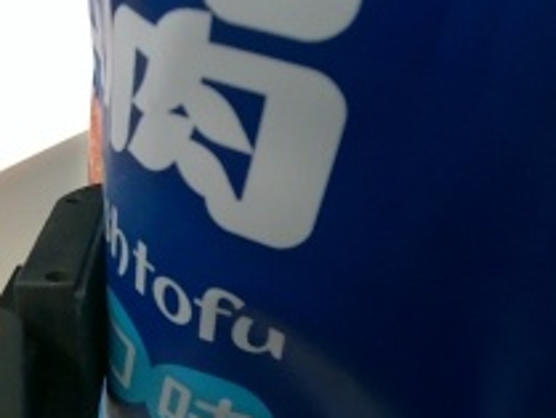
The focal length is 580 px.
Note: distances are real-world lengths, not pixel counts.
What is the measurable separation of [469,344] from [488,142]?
0.79 inches

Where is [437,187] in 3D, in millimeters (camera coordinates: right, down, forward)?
(13, -2, 51)

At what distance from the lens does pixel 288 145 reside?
5.2cm

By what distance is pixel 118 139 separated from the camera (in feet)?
0.202

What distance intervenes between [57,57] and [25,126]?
76mm

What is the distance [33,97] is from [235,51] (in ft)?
1.083

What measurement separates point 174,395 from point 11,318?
0.023m

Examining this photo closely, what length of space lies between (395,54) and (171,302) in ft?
0.120

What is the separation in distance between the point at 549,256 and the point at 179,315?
37mm

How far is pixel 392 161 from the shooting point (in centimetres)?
5.1

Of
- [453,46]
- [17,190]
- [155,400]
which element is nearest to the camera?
[453,46]

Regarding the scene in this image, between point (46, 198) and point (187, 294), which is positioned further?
point (46, 198)

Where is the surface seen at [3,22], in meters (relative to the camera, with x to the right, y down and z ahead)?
(-0.202, -0.138, 0.395)

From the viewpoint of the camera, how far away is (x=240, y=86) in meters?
0.051

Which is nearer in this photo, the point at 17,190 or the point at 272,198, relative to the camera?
the point at 272,198

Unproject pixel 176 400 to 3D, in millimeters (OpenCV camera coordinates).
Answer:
(-13, 24, 73)

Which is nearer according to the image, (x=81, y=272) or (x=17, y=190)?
(x=81, y=272)

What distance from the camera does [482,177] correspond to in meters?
0.049

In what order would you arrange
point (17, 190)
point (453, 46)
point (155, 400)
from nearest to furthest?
1. point (453, 46)
2. point (155, 400)
3. point (17, 190)

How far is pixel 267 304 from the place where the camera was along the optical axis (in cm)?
6.1

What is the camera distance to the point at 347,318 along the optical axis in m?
0.059

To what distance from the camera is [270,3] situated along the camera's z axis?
4.7 cm

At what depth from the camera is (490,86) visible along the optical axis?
0.046 meters
